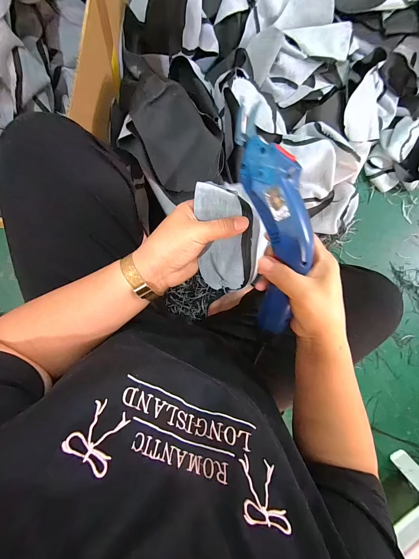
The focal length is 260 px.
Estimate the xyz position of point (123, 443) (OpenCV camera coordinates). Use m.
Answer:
(-0.064, 0.123, 0.195)

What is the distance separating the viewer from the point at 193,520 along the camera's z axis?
175 millimetres

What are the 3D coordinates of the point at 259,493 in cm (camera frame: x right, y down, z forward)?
(3.8, 16.5, 20.0)

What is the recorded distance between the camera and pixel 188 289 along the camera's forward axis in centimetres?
73.5

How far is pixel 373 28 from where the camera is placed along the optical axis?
0.697 m

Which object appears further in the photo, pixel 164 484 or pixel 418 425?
pixel 418 425

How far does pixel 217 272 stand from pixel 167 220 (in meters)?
0.083

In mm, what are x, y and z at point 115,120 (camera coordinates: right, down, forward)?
(-238, -401, 655)

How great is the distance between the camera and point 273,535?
0.596 feet

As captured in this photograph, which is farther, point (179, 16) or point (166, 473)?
point (179, 16)

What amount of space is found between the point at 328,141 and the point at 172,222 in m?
0.548

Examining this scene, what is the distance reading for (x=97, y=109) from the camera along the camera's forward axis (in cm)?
51.7

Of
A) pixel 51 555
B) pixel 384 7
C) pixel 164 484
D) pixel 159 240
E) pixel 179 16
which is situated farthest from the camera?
pixel 384 7

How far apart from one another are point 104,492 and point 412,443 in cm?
113.9

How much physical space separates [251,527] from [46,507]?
134mm

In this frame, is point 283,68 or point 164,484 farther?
point 283,68

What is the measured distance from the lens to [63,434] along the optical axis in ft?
0.568

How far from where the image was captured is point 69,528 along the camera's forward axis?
146mm

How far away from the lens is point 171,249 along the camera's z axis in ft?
0.871

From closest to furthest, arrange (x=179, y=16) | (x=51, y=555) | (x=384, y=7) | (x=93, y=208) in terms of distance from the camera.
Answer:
(x=51, y=555) < (x=93, y=208) < (x=179, y=16) < (x=384, y=7)

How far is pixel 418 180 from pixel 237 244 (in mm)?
839

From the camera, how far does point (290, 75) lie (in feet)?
1.970

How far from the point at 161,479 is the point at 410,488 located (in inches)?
43.83
